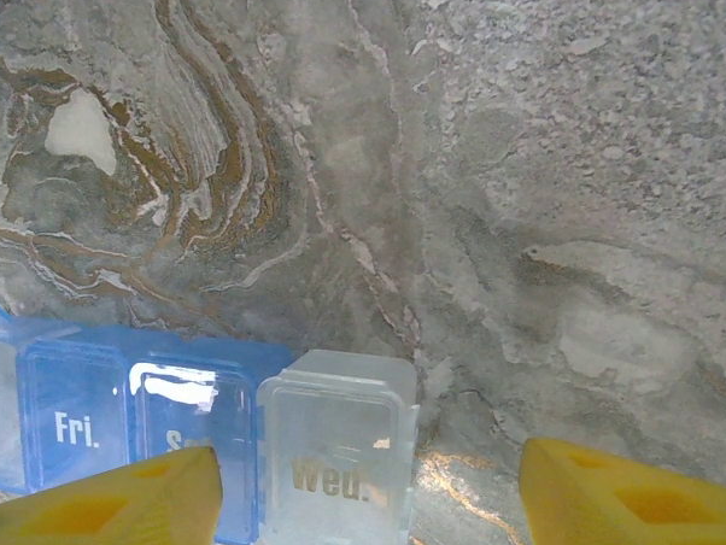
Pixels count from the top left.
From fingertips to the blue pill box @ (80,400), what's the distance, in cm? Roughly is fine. 6 cm
